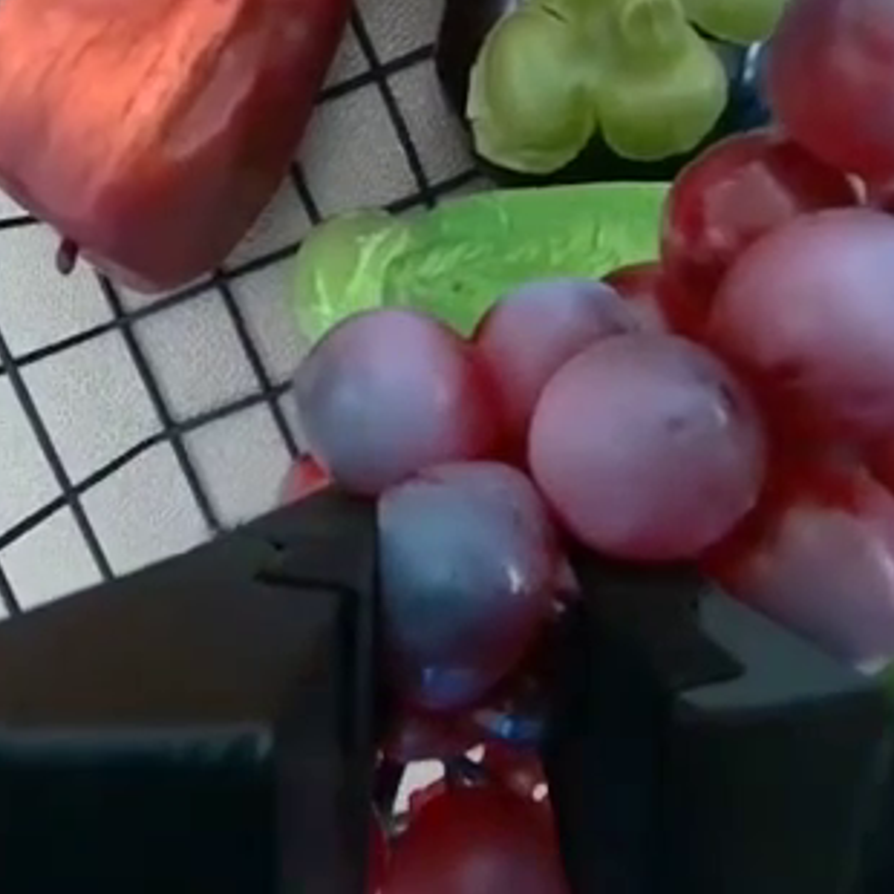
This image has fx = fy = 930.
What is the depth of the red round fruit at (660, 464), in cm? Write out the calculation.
Actual span: about 1.8 cm
Edge pixels: (574, 357), (716, 535)
Span in the image = sqrt((716 - 574)^2 + (535 - 357)^2) = 228 px
Distance = focal length * actual span / span in the image = 930 * 1.8 / 228 = 7.3 cm
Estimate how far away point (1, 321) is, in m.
0.220
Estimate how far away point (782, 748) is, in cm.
4.1
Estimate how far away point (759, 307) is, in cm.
7.2
